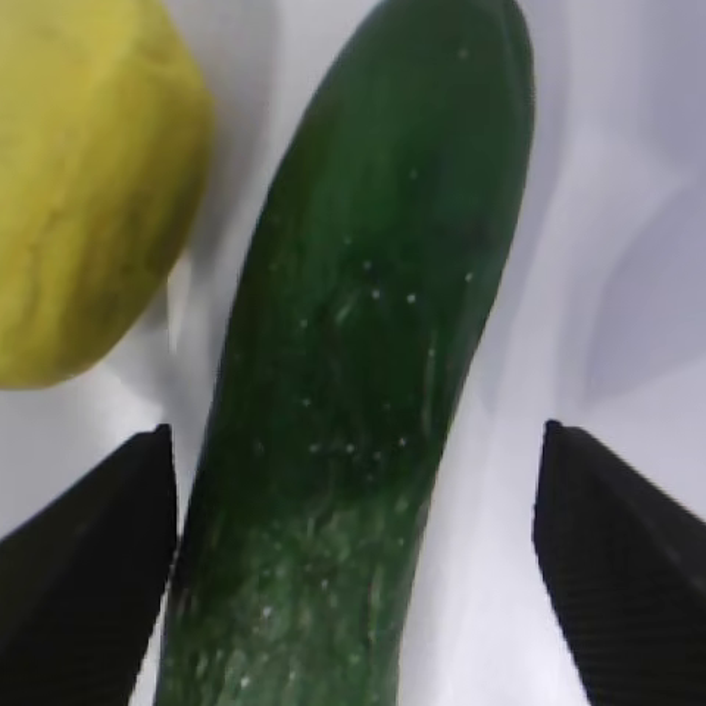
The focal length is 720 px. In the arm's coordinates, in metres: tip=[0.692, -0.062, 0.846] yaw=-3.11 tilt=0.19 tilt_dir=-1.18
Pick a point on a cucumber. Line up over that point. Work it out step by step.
Cucumber: at (371, 337)
Going straight down, the gripper lands at: (352, 477)
Error right in the picture ~ 0.004 m
Error up in the picture ~ 0.027 m
Picture right, in the arm's axes = (cos(yaw), sin(yaw)) = (cos(-3.11), sin(-3.11)) = (-1.000, -0.032)
Picture up, in the arm's axes = (-sin(yaw), cos(yaw)) = (0.032, -1.000)
Move = error right * picture right + error up * picture up = 0.004 * (-1.000, -0.032) + 0.027 * (0.032, -1.000) = (-0.003, -0.027) m
Target = tip + move = (0.692, -0.062) + (-0.003, -0.027) = (0.689, -0.089) m
Distance to move = sqrt((-0.003)**2 + (-0.027)**2) = 0.027 m
Lined up already (within 0.02 m)? 0.027 >= 0.02, so no
